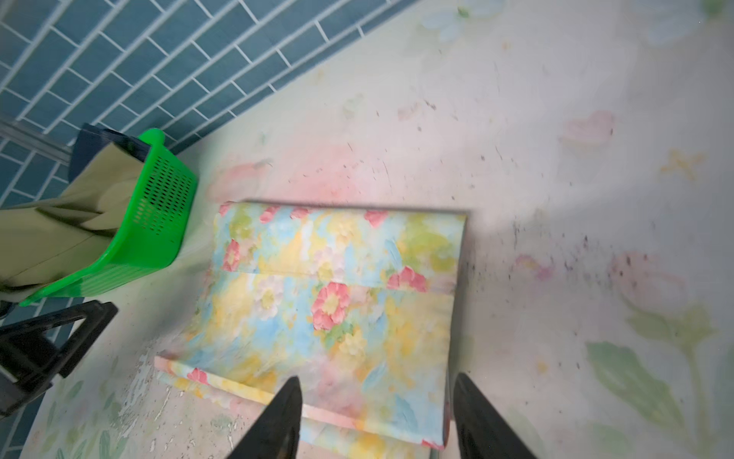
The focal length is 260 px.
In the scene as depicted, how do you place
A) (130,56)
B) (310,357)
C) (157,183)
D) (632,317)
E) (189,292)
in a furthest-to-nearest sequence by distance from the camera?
(130,56) > (157,183) > (189,292) > (310,357) > (632,317)

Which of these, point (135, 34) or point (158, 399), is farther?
point (135, 34)

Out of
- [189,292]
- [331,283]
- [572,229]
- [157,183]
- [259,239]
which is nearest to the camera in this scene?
[572,229]

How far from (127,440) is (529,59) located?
68.1 cm

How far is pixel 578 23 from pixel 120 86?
2.587 feet

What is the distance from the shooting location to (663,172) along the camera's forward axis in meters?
0.20

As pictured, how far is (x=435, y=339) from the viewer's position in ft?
0.69

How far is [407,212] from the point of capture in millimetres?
262

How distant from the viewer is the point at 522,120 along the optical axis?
0.864 feet

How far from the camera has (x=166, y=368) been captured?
0.33 m

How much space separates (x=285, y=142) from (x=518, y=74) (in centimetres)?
35.0

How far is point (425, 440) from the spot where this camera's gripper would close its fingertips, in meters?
0.12

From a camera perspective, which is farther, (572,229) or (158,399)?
(158,399)

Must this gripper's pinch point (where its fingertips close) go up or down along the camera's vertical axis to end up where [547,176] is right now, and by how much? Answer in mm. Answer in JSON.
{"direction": "up", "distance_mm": 103}

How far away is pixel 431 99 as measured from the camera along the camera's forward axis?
33.1 cm

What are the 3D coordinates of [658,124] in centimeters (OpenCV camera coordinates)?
(23.1, -8.7, 20.9)

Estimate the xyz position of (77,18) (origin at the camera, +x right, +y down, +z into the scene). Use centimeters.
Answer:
(-49.5, -34.6, 43.5)

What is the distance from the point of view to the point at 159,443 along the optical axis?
0.33m

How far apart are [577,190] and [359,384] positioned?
241mm

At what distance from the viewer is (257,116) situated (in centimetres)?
53.3

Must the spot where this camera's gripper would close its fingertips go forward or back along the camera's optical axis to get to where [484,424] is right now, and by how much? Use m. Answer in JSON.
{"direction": "back", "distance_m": 0.024}

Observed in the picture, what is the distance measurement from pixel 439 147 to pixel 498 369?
8.50 inches

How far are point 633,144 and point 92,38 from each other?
795mm

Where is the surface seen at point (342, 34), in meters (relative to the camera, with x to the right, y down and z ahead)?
(-0.057, -0.357, 0.482)

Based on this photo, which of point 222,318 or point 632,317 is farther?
point 222,318

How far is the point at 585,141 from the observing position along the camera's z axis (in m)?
0.23

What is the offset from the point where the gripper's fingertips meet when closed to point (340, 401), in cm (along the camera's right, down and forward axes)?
(-2.6, 7.9, 12.7)
